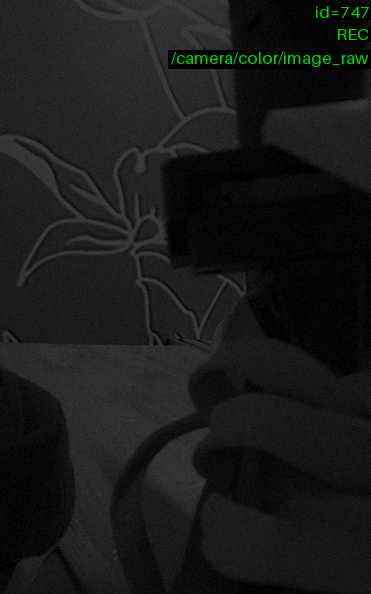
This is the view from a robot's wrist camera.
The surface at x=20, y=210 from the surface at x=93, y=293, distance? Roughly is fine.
13 centimeters
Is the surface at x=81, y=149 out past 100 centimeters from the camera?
No
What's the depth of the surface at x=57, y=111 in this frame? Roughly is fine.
68 centimeters
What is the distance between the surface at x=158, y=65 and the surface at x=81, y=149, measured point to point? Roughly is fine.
14 centimeters
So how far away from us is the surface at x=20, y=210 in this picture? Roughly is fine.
67 centimeters
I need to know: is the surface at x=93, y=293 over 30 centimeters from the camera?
Yes
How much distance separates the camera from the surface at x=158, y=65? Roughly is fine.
72 centimeters
